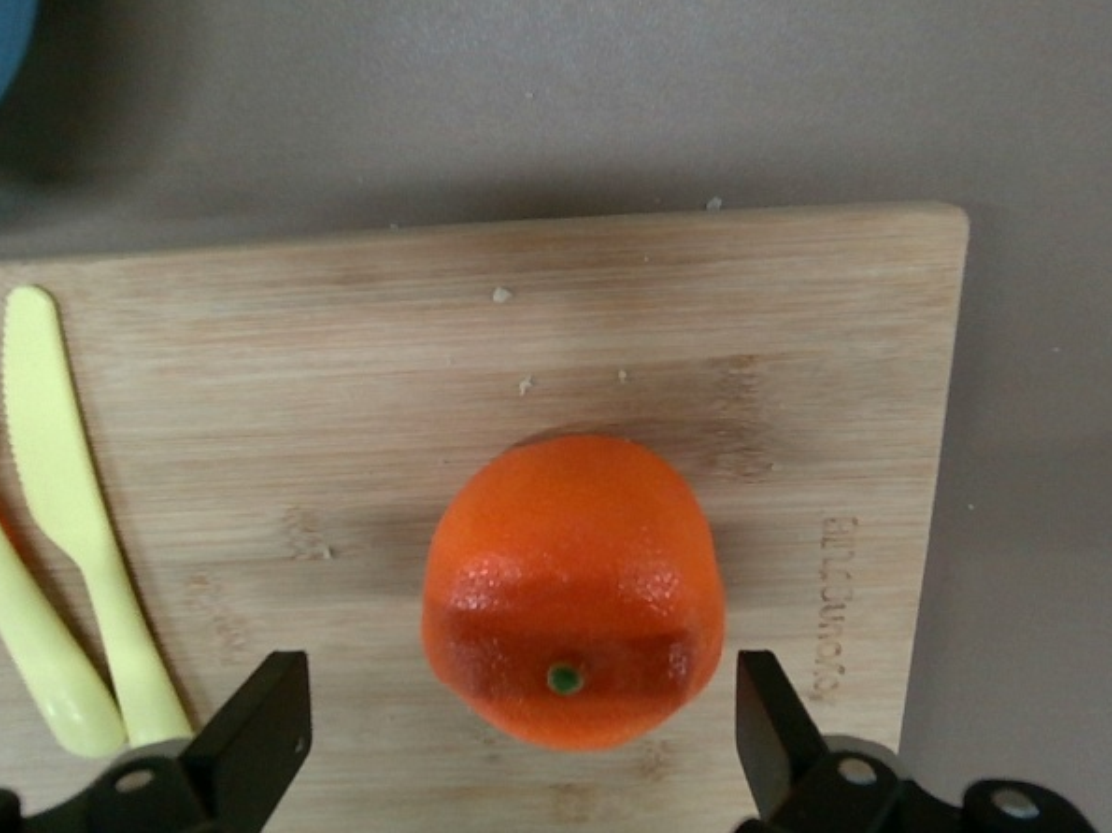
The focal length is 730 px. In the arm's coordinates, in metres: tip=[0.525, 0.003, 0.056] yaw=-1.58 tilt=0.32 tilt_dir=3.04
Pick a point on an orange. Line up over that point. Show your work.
Orange: at (574, 591)
Where the gripper would land: (524, 666)
Offset right in the picture ≈ 0.012 m
Offset up in the picture ≈ 0.025 m
Picture right, in the arm's axes = (cos(yaw), sin(yaw)) = (cos(-1.58), sin(-1.58)) = (-0.009, -1.000)
Picture up, in the arm's axes = (-sin(yaw), cos(yaw)) = (1.000, -0.009)
Move = offset right × picture right + offset up × picture up = 0.012 × (-0.009, -1.000) + 0.025 × (1.000, -0.009) = (0.025, -0.012) m
Target = tip + move = (0.525, 0.003) + (0.025, -0.012) = (0.550, -0.009) m
Length of the move = √(0.025² + (-0.012)²) = 0.028 m
Already lined up (within 0.02 m)? 0.028 ≥ 0.02, so no
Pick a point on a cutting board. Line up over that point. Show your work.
Cutting board: at (527, 387)
Where the gripper would land: (524, 666)
Offset right in the picture ≈ -0.001 m
Offset up in the picture ≈ 0.047 m
Picture right, in the arm's axes = (cos(yaw), sin(yaw)) = (cos(-1.58), sin(-1.58)) = (-0.009, -1.000)
Picture up, in the arm's axes = (-sin(yaw), cos(yaw)) = (1.000, -0.009)
Move = offset right × picture right + offset up × picture up = -0.001 × (-0.009, -1.000) + 0.047 × (1.000, -0.009) = (0.047, 0.001) m
Target = tip + move = (0.525, 0.003) + (0.047, 0.001) = (0.572, 0.004) m
Length of the move = √(0.047² + 0.001²) = 0.047 m
Already lined up (within 0.02 m)? 0.047 ≥ 0.02, so no
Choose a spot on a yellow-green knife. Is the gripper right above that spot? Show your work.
Yellow-green knife: at (71, 497)
Where the gripper would land: (524, 666)
Offset right in the picture ≈ -0.130 m
Offset up in the picture ≈ 0.017 m
Picture right, in the arm's axes = (cos(yaw), sin(yaw)) = (cos(-1.58), sin(-1.58)) = (-0.009, -1.000)
Picture up, in the arm's axes = (-sin(yaw), cos(yaw)) = (1.000, -0.009)
Move = offset right × picture right + offset up × picture up = -0.130 × (-0.009, -1.000) + 0.017 × (1.000, -0.009) = (0.018, 0.130) m
Target = tip + move = (0.525, 0.003) + (0.018, 0.130) = (0.543, 0.133) m
Length of the move = √(0.018² + 0.130²) = 0.131 m
Lined up (within 0.02 m)? 0.131 ≥ 0.02, so no
